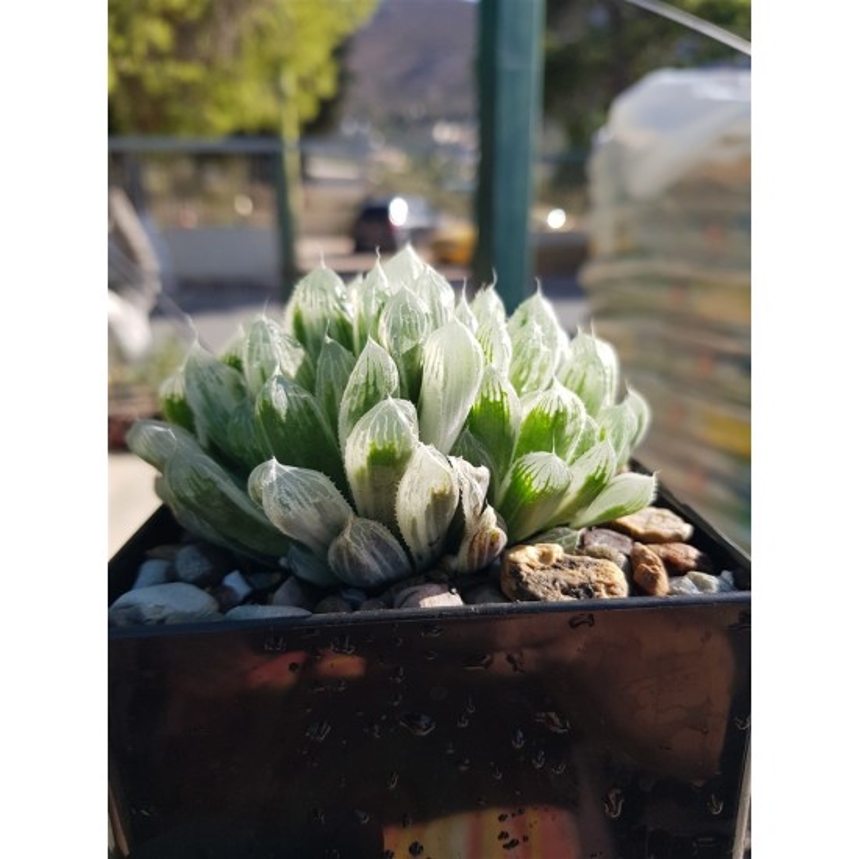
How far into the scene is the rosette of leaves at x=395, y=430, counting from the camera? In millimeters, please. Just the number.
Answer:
203
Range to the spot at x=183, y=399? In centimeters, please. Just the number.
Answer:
24.9
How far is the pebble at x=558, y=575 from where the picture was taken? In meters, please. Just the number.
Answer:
0.210
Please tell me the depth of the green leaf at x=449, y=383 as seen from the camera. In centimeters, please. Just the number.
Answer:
21.2
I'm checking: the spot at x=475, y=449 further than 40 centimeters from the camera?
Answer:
No
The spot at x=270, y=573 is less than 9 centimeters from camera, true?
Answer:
No
